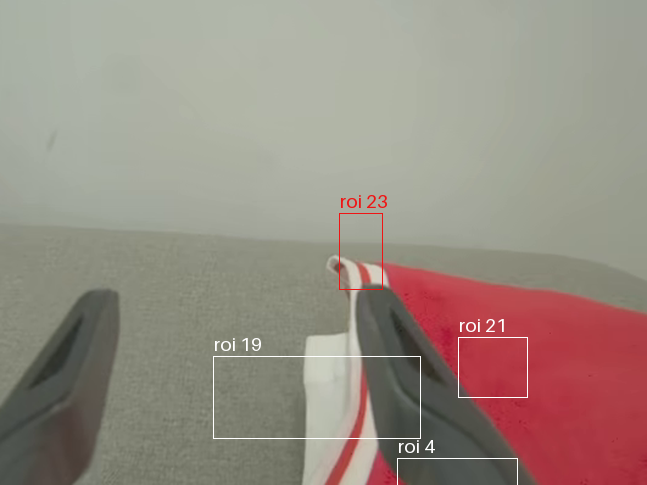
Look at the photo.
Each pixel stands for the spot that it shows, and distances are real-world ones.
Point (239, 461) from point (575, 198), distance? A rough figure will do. 14 inches
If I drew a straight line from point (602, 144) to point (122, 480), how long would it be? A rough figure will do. 16 inches
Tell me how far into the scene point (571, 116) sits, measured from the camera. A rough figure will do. 17 inches
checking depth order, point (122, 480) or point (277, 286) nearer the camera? Point (122, 480)
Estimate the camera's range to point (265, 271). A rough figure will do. 13 inches
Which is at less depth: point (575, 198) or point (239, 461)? Point (239, 461)
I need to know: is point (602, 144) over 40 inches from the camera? No
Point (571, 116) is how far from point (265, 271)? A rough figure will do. 10 inches
